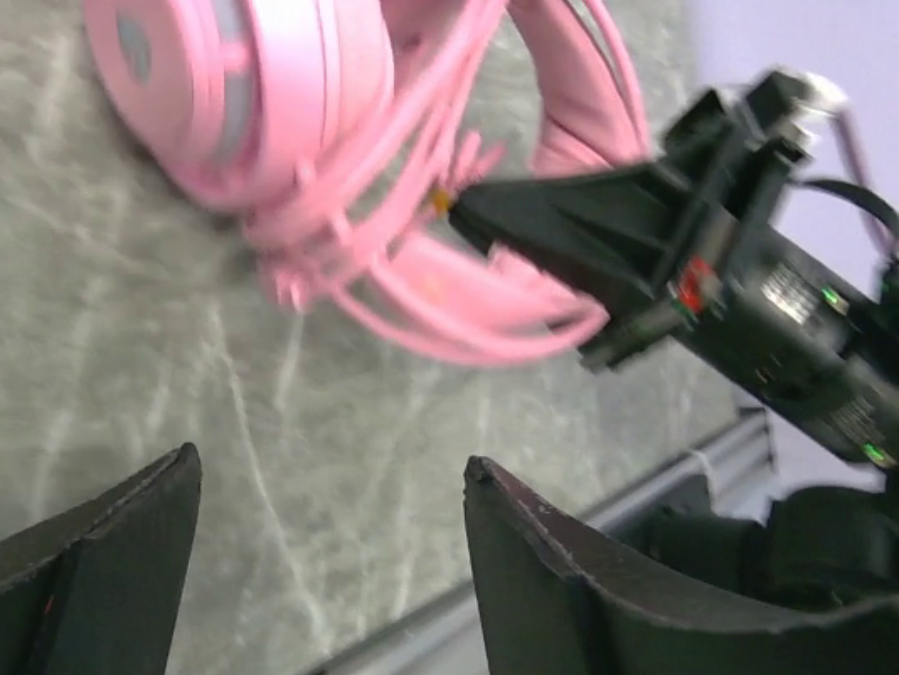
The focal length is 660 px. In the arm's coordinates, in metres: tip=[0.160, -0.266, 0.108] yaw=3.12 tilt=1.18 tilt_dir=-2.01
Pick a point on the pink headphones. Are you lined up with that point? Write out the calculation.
Pink headphones: pixel (243, 85)
Spot straight below the gripper: (135, 467)
Gap right in the picture ≈ -0.015 m (measured in the arm's xy plane; from this camera angle, the point appears right of the landing spot)
Gap up in the picture ≈ 0.095 m
Picture right, in the arm's axes = (cos(yaw), sin(yaw)) = (cos(3.12), sin(3.12)) = (-1.000, 0.022)
Picture up, in the arm's axes = (-sin(yaw), cos(yaw)) = (-0.022, -1.000)
Move = gap right × picture right + gap up × picture up = -0.015 × (-1.000, 0.022) + 0.095 × (-0.022, -1.000) = (0.013, -0.095) m
Goal = tip + move = (0.160, -0.266) + (0.013, -0.095) = (0.173, -0.361) m
Length of the move = √(0.013² + (-0.095)²) = 0.096 m
Lined up (within 0.02 m)? 0.096 ≥ 0.02, so no
